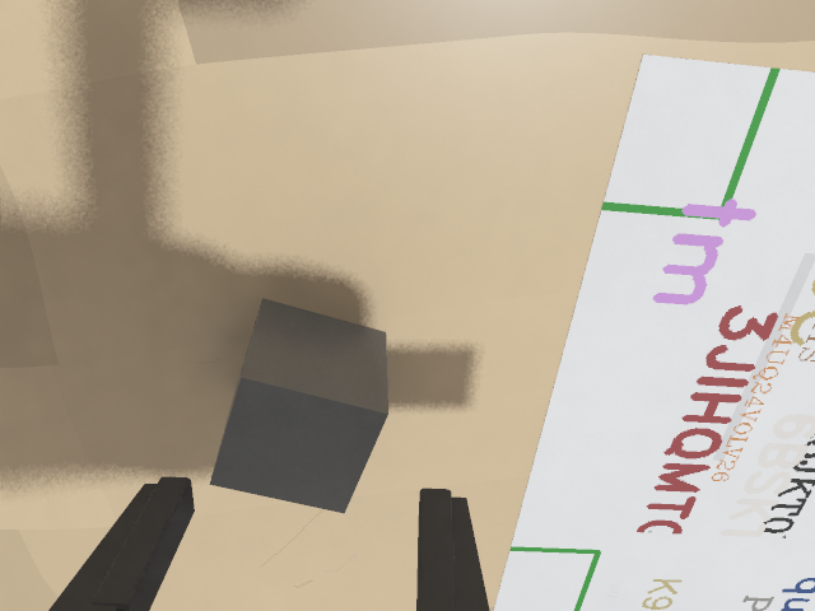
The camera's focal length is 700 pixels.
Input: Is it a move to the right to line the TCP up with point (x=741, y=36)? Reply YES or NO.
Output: YES
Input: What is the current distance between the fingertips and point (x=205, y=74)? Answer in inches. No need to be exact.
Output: 3
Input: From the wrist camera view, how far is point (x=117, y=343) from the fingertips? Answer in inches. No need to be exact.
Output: 2
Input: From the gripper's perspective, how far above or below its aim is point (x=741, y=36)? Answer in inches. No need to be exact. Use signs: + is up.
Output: 3
